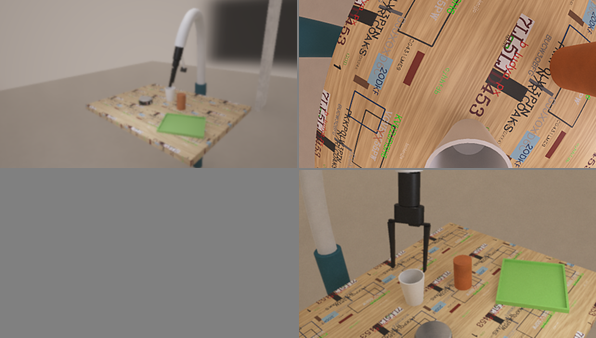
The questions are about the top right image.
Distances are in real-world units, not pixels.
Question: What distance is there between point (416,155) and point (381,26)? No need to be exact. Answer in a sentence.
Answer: The estimated distance from point (381,26) to point (416,155) is 0.17 m.

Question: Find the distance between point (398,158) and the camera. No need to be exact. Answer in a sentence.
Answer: The z-distance from the camera to point (398,158) is 0.21 m.

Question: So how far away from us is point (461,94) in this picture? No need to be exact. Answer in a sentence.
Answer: Point (461,94) lies at roughly 0.19 m from the camera.

